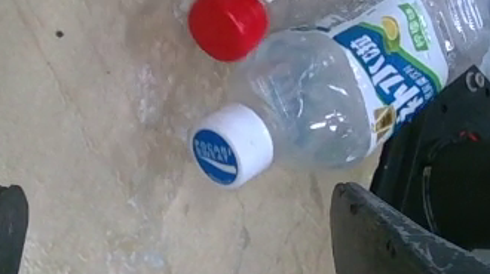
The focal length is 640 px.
I'm curious how wide the bottle near (x=331, y=85) is. Round it. Spell it out. -> Six centimetres
If you stretched a string from the bottle near (x=331, y=85) straight to the blue label near (x=214, y=153), how long would it be? Round it. Spell it out. -> Six centimetres
